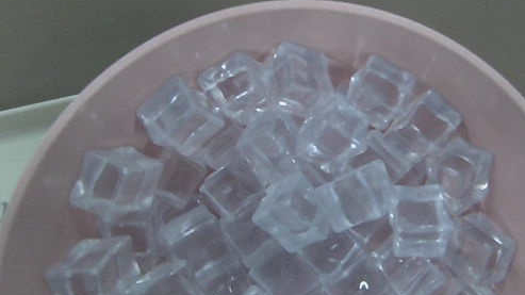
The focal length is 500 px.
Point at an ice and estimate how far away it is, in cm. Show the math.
Location: (311, 198)
Endpoints: (273, 184), (304, 246)
Apparent size = sqrt((304 - 273)^2 + (246 - 184)^2) = 69 px
Physical size ≈ 2.9 cm
Distance from the camera = focal length * physical size / apparent size = 500 * 2.9 / 69 = 21.0 cm
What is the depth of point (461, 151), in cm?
21.0
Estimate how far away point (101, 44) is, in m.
0.265
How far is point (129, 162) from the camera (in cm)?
18.8
